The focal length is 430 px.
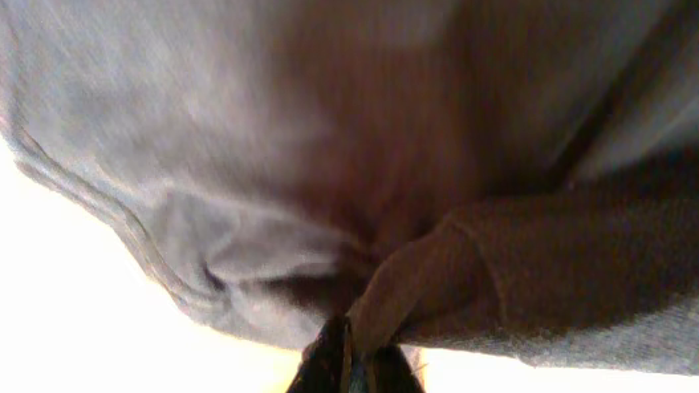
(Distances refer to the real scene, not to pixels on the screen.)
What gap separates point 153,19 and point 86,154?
0.183 feet

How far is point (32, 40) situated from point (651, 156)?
0.567 ft

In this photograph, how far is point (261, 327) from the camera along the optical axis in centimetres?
18.4

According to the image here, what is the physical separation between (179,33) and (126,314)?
0.16 m

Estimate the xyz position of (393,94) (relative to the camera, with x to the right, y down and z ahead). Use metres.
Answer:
(0.012, -0.027, 0.112)

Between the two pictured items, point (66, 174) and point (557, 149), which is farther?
point (66, 174)

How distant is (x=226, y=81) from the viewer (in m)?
0.12

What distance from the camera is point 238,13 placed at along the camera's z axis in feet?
0.35

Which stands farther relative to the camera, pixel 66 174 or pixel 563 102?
pixel 66 174

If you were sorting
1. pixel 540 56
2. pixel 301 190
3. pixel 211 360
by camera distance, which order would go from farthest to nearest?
pixel 211 360 > pixel 301 190 > pixel 540 56

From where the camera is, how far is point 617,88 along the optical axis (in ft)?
0.32

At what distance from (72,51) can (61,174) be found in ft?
0.15

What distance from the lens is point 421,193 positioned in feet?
0.42

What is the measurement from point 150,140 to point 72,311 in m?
0.15

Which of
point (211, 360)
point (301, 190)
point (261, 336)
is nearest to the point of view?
point (301, 190)

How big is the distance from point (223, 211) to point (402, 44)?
0.08 m

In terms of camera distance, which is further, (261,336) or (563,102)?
(261,336)

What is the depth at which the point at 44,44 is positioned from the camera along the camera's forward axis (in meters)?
0.13

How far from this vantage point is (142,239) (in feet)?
0.53

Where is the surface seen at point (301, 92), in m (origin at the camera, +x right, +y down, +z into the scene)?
(-0.013, -0.028, 0.117)

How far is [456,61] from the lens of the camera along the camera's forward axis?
103 millimetres

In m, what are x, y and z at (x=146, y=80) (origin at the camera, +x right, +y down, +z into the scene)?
(-0.059, -0.034, 0.125)

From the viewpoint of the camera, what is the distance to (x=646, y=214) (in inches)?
4.33
